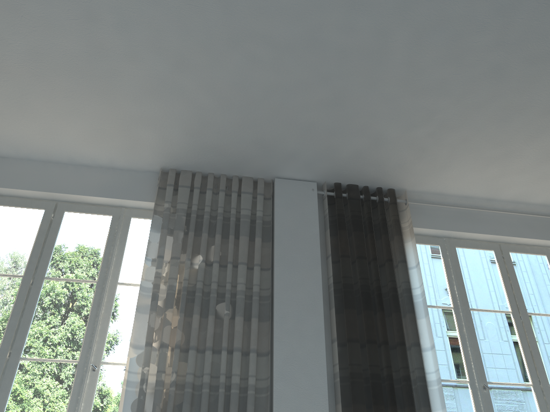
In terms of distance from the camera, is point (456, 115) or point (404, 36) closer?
point (404, 36)

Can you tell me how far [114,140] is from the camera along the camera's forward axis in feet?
12.5

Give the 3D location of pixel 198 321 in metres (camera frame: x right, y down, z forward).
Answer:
(-0.55, 0.78, 3.39)

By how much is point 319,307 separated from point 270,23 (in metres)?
2.02

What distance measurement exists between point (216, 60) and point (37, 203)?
77.7 inches

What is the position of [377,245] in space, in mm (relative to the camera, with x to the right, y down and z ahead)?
(884, 288, 4095)

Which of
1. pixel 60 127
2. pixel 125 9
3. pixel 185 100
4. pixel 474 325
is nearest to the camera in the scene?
pixel 125 9

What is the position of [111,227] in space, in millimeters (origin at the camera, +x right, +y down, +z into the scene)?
(-1335, 129, 3901)

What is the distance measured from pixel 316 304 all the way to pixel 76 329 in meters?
1.75

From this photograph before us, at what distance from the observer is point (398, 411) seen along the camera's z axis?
11.0 ft

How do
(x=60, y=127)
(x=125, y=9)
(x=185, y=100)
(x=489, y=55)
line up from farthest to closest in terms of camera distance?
(x=60, y=127), (x=185, y=100), (x=489, y=55), (x=125, y=9)

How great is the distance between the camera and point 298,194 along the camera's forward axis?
4129mm

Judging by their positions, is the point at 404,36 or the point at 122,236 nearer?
the point at 404,36

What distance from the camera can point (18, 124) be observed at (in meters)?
3.67

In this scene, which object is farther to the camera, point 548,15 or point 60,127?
point 60,127

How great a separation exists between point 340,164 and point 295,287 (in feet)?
3.72

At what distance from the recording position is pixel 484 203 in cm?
451

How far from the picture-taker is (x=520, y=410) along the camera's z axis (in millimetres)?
3624

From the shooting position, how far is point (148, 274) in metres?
3.58

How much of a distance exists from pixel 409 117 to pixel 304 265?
1.39 metres

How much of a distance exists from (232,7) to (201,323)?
6.99 feet

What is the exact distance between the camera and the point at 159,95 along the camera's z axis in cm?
342

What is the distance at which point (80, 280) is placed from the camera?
3614 mm
